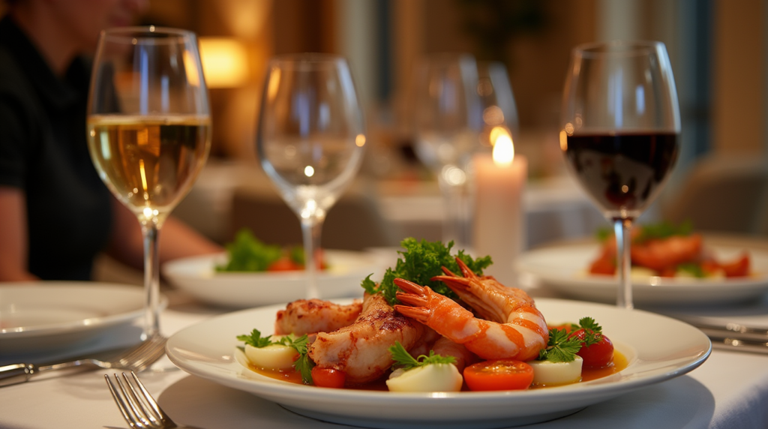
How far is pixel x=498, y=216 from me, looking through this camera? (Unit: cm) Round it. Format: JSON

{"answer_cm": 104}

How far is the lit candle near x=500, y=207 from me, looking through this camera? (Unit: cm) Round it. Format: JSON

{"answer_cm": 104}

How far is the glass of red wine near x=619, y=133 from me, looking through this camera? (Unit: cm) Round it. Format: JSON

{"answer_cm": 86}

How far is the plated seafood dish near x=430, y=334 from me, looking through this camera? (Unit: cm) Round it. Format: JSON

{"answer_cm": 68}

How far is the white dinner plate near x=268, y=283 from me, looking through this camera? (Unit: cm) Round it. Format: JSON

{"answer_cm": 93}

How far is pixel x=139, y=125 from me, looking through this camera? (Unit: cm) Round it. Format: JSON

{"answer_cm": 81}

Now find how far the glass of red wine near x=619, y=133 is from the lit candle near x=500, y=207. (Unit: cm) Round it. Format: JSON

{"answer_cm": 20}

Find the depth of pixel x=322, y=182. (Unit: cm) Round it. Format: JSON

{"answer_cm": 94}

